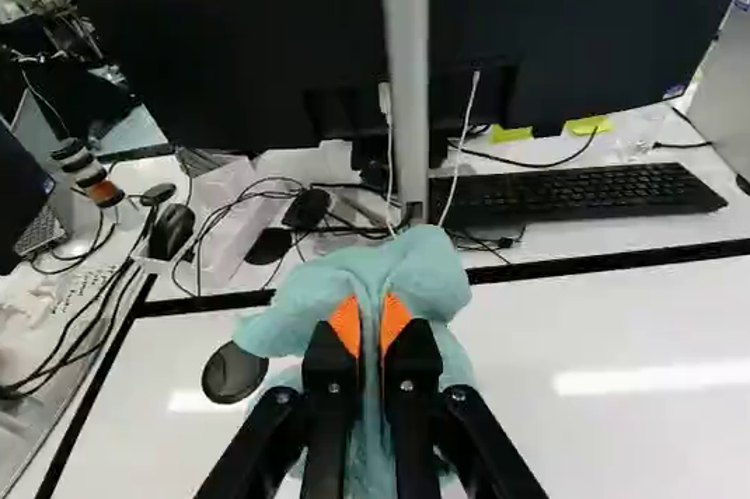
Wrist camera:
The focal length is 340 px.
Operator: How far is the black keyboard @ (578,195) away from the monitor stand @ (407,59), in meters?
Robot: 0.368 meters.
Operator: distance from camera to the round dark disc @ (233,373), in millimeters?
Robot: 424 millimeters.
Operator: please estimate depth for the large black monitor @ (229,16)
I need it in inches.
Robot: 14.4 inches.
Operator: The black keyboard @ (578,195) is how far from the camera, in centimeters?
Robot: 52.2 centimeters.
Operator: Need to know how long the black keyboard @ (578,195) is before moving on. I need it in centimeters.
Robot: 38.9 centimeters.
